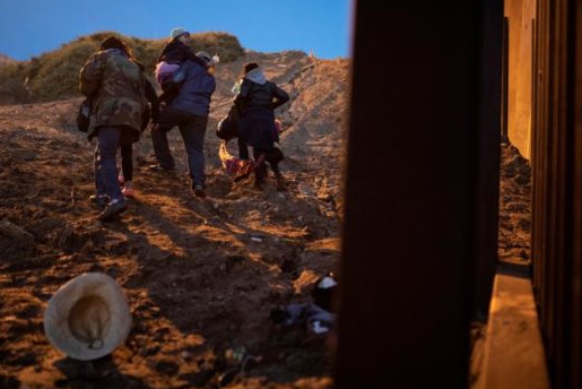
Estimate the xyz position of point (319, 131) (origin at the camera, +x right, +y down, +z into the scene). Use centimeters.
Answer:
(72, -160, 1145)

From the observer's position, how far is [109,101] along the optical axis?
4425mm

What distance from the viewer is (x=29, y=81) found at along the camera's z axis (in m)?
16.8

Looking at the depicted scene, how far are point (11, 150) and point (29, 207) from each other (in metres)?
2.23

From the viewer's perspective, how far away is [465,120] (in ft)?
3.34

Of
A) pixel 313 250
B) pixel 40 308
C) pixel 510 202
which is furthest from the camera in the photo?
pixel 510 202

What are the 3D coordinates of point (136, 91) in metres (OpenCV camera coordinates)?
(-1.58, -1.06, 4.63)

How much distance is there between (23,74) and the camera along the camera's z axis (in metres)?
17.4

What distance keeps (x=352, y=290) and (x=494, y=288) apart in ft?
5.76

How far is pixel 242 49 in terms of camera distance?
793 inches

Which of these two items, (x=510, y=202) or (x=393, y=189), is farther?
(x=510, y=202)

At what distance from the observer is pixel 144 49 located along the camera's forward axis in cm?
1858

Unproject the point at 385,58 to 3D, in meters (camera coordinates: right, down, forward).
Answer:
(0.22, -0.32, 1.05)

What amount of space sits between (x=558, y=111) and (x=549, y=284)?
64 cm

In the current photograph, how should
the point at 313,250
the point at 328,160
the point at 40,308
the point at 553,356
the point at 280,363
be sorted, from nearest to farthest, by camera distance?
the point at 553,356
the point at 280,363
the point at 40,308
the point at 313,250
the point at 328,160

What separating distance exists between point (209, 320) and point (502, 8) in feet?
8.48

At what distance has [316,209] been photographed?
569 cm

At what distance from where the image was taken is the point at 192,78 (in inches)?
212

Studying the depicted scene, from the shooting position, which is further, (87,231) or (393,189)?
(87,231)

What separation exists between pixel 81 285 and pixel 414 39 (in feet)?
6.99

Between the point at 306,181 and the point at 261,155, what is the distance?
1.43 meters

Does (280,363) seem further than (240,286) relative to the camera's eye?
No

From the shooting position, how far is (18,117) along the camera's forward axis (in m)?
9.46
